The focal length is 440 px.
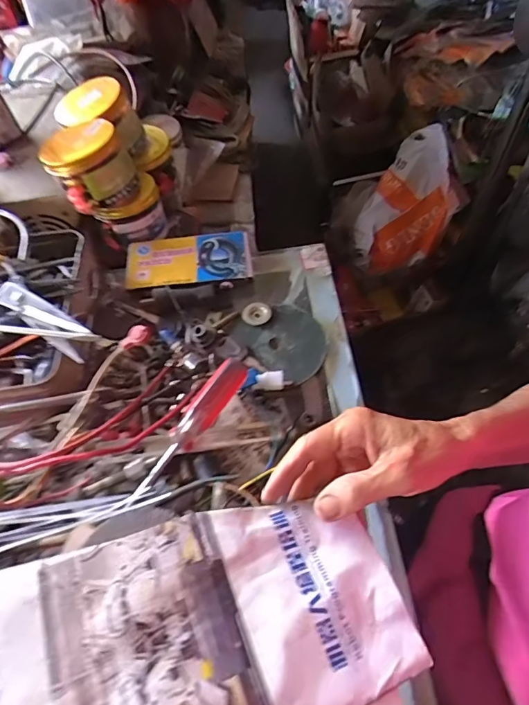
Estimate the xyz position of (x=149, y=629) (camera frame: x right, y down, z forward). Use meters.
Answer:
(-0.063, 0.153, 0.245)

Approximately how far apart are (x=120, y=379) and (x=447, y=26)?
1424mm

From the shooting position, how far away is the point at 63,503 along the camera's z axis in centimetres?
36.3

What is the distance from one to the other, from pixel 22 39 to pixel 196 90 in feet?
1.051

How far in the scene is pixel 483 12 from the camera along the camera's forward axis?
1.428 metres

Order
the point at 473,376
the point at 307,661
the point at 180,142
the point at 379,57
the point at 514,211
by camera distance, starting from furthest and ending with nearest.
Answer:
the point at 379,57, the point at 473,376, the point at 514,211, the point at 180,142, the point at 307,661

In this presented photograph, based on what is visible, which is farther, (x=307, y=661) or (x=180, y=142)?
(x=180, y=142)

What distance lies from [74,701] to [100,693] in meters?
0.012

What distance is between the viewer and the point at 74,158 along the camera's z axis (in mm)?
467

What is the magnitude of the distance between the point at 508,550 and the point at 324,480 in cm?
17.1

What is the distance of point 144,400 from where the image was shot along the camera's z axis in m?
0.414

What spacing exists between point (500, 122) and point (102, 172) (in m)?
0.944

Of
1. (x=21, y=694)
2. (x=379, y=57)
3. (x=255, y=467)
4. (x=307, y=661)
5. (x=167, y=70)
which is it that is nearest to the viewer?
(x=21, y=694)

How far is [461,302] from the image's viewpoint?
127.2 centimetres

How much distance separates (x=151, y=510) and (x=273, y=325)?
0.222 m

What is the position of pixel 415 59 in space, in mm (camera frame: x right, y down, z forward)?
(440, -850, 1289)

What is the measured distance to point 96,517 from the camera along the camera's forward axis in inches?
14.00

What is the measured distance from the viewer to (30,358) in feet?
1.418

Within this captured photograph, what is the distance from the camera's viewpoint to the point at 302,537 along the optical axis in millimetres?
292

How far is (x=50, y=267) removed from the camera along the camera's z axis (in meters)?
0.488

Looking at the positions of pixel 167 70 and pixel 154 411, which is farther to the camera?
pixel 167 70

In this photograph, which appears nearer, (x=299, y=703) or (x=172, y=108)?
(x=299, y=703)

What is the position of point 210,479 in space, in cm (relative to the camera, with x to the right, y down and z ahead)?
(-4.5, 10.6, 37.1)
